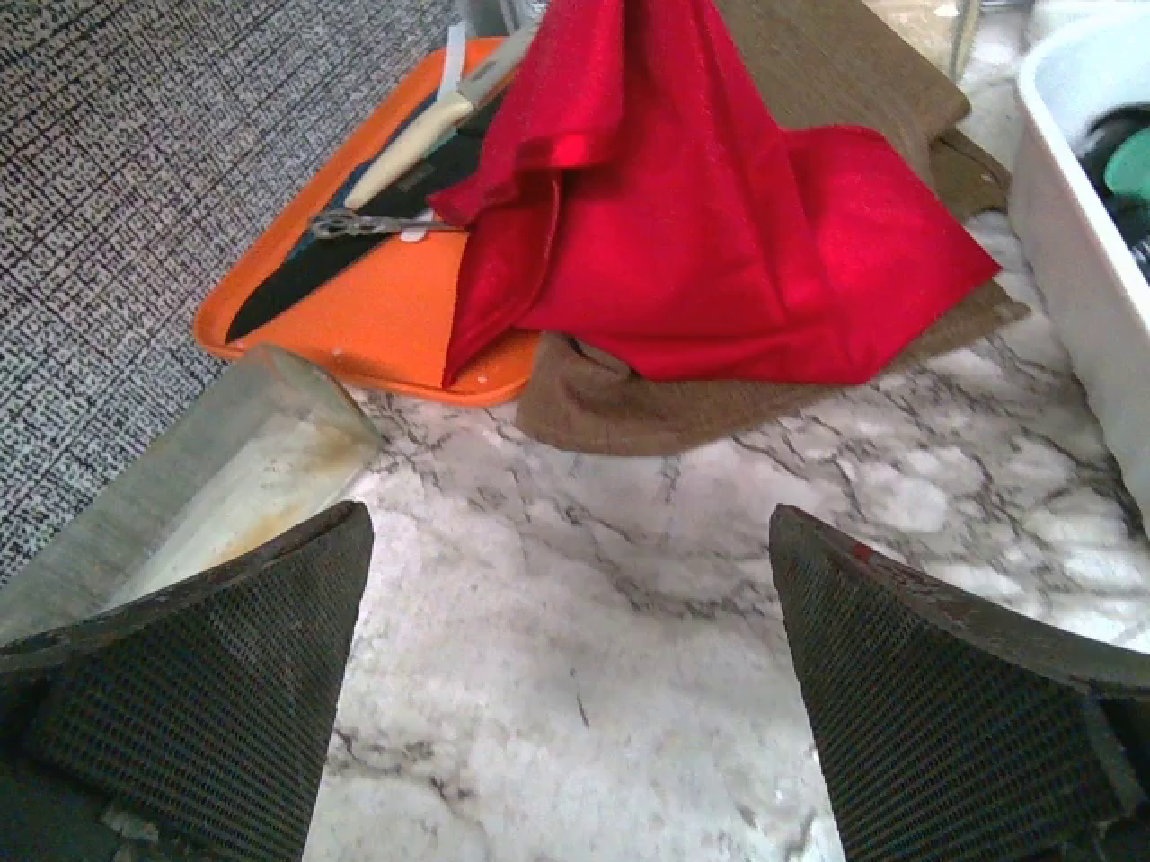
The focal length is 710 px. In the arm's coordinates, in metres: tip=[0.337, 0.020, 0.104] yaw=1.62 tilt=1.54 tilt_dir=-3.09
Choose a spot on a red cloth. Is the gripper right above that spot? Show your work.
Red cloth: at (676, 232)
Spot straight below the gripper: (623, 673)
Gap right in the image: about 0.036 m
Gap up in the image: about 0.113 m
Image right, in the arm's axes = (cos(yaw), sin(yaw)) = (cos(1.62), sin(1.62)) = (-0.049, 0.999)
Image up, in the arm's axes = (-sin(yaw), cos(yaw)) = (-0.999, -0.049)
Move = gap right * image right + gap up * image up = 0.036 * (-0.049, 0.999) + 0.113 * (-0.999, -0.049) = (-0.115, 0.030) m
Target = tip + move = (0.337, 0.020) + (-0.115, 0.030) = (0.222, 0.050) m
Length of the move = sqrt((-0.115)^2 + 0.030^2) = 0.119 m
Lined up (within 0.02 m)? 0.119 >= 0.02, so no
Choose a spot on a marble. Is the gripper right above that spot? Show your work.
Marble: at (572, 690)
Spot straight below the gripper: (623, 673)
Gap right in the image: about -0.017 m
Gap up in the image: about -0.004 m
Image right, in the arm's axes = (cos(yaw), sin(yaw)) = (cos(1.62), sin(1.62)) = (-0.049, 0.999)
Image up, in the arm's axes = (-sin(yaw), cos(yaw)) = (-0.999, -0.049)
Move = gap right * image right + gap up * image up = -0.017 * (-0.049, 0.999) + (-0.004) * (-0.999, -0.049) = (0.005, -0.017) m
Target = tip + move = (0.337, 0.020) + (0.005, -0.017) = (0.342, 0.003) m
Length of the move = sqrt(0.005^2 + (-0.017)^2) = 0.018 m
Lined up (within 0.02 m)? 0.018 < 0.02, so yes
